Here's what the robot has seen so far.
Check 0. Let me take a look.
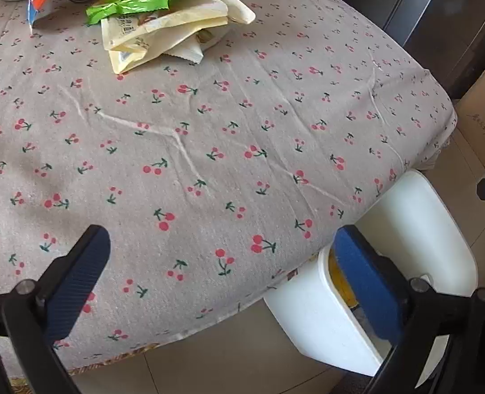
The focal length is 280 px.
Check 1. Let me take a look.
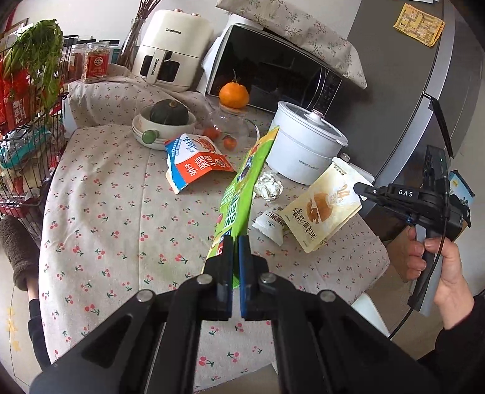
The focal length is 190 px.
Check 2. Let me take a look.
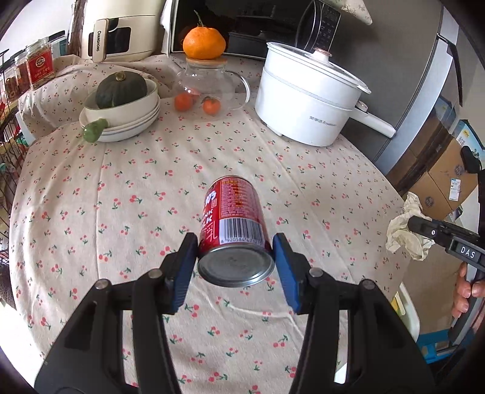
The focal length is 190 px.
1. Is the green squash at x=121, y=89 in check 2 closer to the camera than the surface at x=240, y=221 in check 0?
no
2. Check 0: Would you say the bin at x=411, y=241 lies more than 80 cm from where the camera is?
no
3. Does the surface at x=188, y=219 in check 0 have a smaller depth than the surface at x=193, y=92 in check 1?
yes
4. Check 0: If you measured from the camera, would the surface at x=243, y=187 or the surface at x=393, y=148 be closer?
the surface at x=243, y=187
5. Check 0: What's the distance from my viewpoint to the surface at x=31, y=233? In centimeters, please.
~13.9 cm
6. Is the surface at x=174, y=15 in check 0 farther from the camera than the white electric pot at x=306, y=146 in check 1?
no
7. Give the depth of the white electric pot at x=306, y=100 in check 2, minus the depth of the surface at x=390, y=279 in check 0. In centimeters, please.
20.8 cm
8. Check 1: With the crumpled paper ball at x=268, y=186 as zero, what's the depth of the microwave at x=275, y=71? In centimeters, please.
~8.7 cm
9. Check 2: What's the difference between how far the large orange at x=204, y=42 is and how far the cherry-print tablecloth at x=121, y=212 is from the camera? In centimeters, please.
~4.0 cm
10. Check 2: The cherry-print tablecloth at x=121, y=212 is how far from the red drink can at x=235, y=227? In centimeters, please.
~17.5 cm
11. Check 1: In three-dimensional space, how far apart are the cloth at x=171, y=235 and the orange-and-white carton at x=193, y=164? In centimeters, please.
~14.8 cm
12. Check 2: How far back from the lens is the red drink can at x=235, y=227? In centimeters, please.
~10.8 cm
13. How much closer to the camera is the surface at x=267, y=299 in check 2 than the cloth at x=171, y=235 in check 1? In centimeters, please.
10.1 cm
